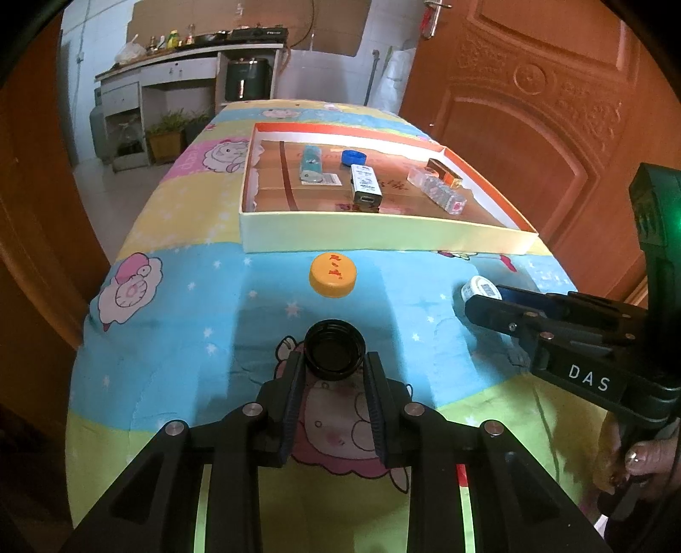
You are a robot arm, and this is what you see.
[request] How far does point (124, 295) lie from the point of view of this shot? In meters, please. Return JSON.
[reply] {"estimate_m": 0.130}
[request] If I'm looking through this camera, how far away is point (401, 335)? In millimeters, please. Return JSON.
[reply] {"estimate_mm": 153}
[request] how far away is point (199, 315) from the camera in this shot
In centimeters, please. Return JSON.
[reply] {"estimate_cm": 13.5}
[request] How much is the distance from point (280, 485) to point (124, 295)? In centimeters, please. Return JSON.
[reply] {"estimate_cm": 14.6}
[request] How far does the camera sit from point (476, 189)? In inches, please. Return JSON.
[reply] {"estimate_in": 12.3}
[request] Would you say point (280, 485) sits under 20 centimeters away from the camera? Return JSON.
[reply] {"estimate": true}
